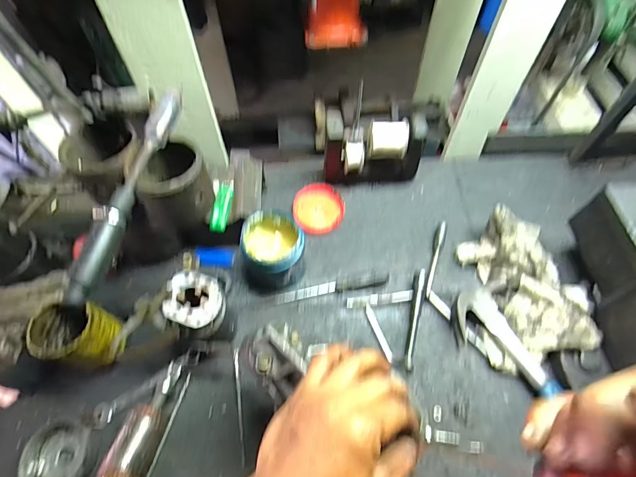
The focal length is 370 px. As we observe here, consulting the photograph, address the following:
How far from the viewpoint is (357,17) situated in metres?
0.748

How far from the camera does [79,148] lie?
474 millimetres

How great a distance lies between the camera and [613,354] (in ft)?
1.643

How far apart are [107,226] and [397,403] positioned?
0.320 m

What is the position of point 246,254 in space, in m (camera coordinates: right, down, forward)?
(-0.103, 0.023, 0.535)

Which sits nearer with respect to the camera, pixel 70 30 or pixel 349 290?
pixel 349 290

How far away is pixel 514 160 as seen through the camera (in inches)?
30.31

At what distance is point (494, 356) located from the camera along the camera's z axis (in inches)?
21.04

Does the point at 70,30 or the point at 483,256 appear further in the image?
the point at 70,30

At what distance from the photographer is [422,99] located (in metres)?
1.147

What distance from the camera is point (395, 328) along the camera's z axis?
22.59 inches

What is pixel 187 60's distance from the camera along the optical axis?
2.214 ft

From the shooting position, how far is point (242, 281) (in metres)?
0.606

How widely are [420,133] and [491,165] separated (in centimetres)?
25.9

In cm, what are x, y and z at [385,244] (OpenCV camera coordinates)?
(11.6, 1.1, 64.4)

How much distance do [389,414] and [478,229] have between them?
0.491 metres

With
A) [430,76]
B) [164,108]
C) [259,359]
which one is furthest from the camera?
[430,76]

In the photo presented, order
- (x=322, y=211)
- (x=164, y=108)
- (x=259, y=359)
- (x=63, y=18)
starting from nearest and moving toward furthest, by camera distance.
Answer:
(x=259, y=359)
(x=164, y=108)
(x=322, y=211)
(x=63, y=18)

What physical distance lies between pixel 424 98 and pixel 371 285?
0.785 m

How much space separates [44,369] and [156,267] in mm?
211

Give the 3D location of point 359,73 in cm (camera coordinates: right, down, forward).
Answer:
(24.7, -98.6, 223.5)

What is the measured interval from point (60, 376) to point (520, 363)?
663mm

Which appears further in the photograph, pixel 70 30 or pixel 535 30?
pixel 70 30
